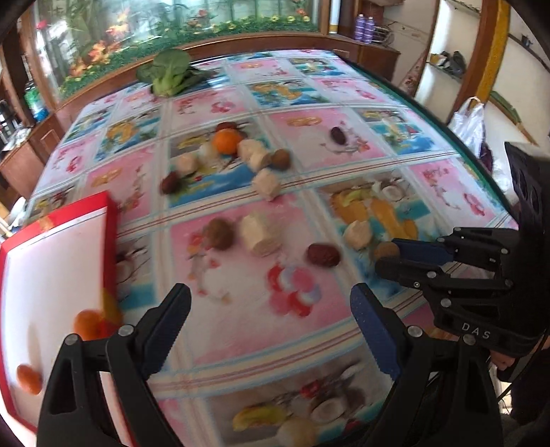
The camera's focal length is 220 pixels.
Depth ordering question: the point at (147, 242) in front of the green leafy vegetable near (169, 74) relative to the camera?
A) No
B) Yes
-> B)
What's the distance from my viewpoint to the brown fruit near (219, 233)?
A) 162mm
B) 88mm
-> A)
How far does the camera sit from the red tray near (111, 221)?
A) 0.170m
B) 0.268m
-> A)
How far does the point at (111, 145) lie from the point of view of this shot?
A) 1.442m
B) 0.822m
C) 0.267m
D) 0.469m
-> C)
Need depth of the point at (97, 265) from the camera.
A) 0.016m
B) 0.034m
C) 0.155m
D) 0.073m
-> C)
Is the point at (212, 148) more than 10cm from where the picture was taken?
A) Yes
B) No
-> A)
